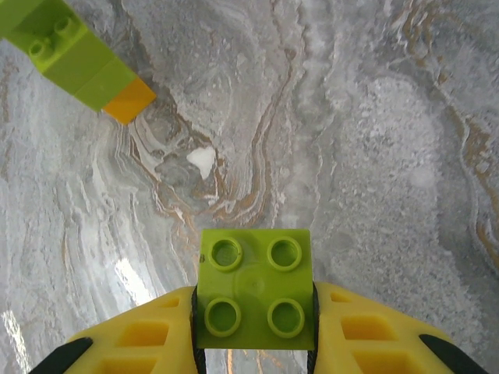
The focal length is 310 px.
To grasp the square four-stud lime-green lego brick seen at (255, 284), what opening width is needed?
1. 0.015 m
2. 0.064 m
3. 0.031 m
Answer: 3
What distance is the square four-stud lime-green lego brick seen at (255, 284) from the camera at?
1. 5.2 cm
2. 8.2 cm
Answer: 2
